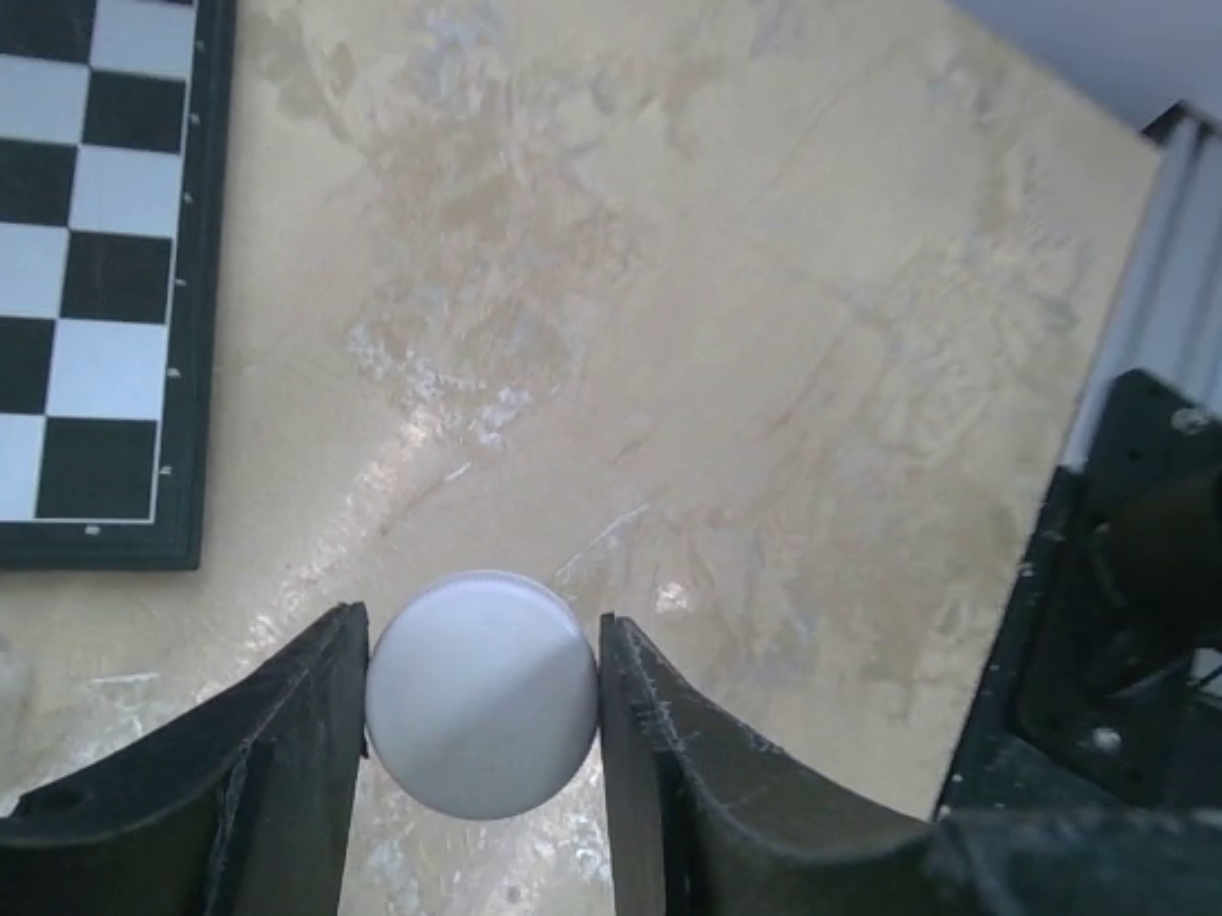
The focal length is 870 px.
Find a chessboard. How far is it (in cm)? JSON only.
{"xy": [16, 103], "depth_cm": 31.5}
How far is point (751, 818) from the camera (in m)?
0.069
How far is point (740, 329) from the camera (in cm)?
38.4
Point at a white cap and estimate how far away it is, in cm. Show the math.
Position in the image: (483, 671)
Opposite edges: (482, 573), (482, 818)
Apparent size = 818 − 573 = 245 px
Real size ≈ 3.8 cm
Distance from the camera = focal length × real size ÷ apparent size = 870 × 3.8 ÷ 245 = 13.5 cm
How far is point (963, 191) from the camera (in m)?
0.445
